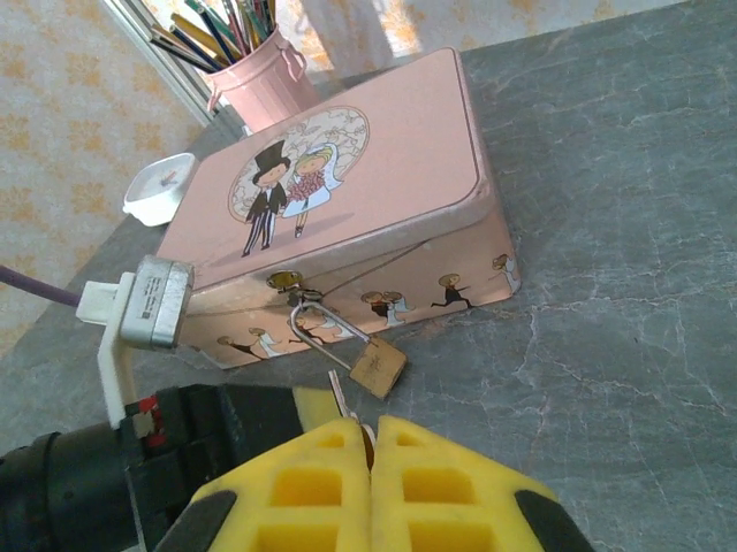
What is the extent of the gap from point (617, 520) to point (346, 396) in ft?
0.512

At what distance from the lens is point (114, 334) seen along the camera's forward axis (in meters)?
0.197

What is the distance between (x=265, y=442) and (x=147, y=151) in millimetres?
700

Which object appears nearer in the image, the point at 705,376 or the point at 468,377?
the point at 705,376

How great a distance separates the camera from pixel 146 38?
0.705 meters

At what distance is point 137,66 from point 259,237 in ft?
2.042

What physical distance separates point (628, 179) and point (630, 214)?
3.0cm

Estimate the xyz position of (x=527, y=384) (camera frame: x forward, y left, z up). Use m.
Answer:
(0.236, -0.081, -0.059)

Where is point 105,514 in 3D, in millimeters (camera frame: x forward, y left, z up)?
(172, 103, -94)

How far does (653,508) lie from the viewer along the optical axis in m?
0.181

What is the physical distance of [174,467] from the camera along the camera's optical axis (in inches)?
6.59

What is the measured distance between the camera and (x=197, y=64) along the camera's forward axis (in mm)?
462

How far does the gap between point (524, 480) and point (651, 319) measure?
0.200 metres

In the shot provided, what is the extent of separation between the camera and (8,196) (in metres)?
0.601

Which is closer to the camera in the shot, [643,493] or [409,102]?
[643,493]

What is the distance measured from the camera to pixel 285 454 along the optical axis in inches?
2.95

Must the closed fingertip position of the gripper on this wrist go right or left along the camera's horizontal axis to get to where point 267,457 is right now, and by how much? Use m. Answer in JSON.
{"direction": "left", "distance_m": 0.018}

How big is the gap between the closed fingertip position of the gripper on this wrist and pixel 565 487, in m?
0.150

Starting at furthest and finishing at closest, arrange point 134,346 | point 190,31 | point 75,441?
point 190,31 > point 134,346 > point 75,441

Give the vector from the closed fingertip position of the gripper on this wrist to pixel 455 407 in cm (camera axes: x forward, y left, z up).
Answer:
(15.2, -4.5, -3.9)

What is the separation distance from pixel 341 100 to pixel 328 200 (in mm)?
118

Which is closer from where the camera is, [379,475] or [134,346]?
[379,475]

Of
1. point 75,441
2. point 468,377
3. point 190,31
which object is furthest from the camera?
point 190,31

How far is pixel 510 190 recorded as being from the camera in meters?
0.330

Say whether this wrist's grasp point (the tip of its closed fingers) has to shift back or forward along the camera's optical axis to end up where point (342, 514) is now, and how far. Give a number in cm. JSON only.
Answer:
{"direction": "back", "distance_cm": 3.5}

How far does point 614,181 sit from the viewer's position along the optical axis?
0.292m

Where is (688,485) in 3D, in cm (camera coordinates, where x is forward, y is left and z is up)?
(18.1, -12.8, -8.7)
